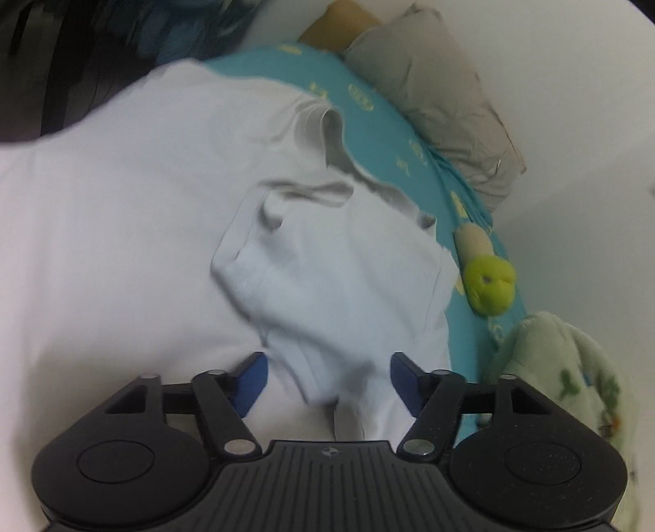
Please tell me the depth of pixel (373, 43) as seen from the camera. Use centimetres. A rough figure will do. Format: JSON
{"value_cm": 61}

Please tell me the depth of pixel (154, 146) as seen from the camera. Use centimetres. A rough figure will do. Format: JSON
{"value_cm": 17}

Please tell me the depth of pixel (101, 330) as seen from the camera. Use centimetres. A rough figure will do. Format: JSON
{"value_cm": 10}

Please tell me the depth of pixel (103, 309) as seen from the camera. Use centimetres. A rough figure will do. Format: JSON
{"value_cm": 11}

Please tell me the depth of pixel (325, 267) as seen from the camera. Use centimetres. A rough figure will do. Format: JSON
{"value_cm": 21}

